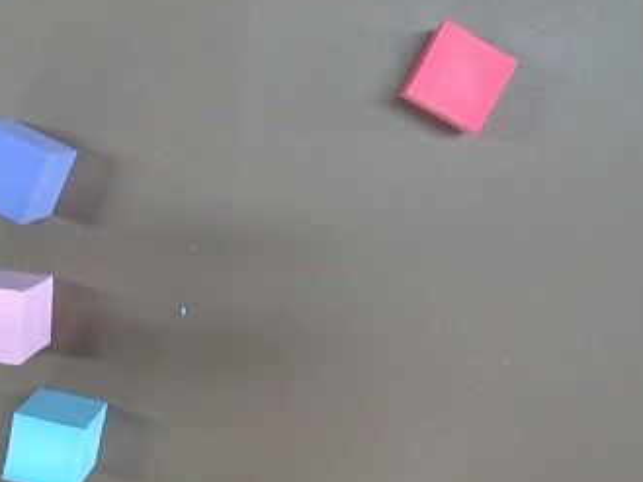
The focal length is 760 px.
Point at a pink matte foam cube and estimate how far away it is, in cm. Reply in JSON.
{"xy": [458, 79], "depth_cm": 54.4}
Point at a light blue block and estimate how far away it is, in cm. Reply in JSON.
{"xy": [55, 436], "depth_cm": 60.1}
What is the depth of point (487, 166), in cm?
61.2
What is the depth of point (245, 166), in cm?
61.7
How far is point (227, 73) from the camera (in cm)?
60.4
